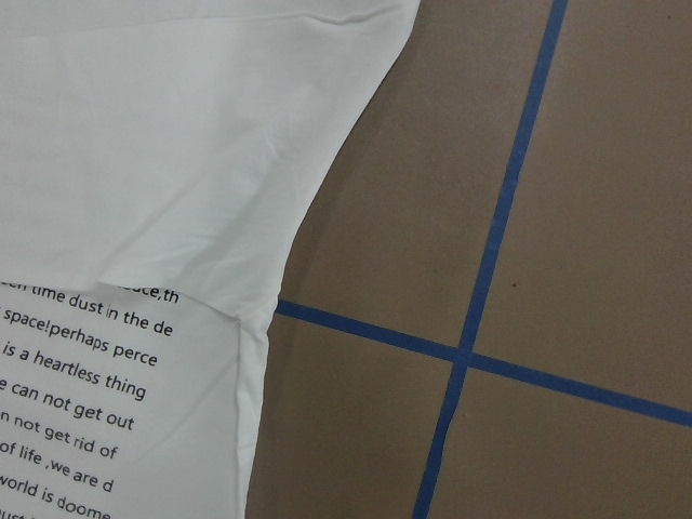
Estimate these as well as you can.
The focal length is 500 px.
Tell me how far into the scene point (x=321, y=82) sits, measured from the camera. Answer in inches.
It's about 13.7 inches away.
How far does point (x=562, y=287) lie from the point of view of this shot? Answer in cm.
It's 34.0 centimeters away.
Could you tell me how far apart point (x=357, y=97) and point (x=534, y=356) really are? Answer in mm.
I get 215 millimeters.
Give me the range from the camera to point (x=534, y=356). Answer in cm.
Roughly 33.9 centimeters.
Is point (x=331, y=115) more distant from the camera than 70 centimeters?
no
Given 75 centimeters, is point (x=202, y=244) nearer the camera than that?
yes
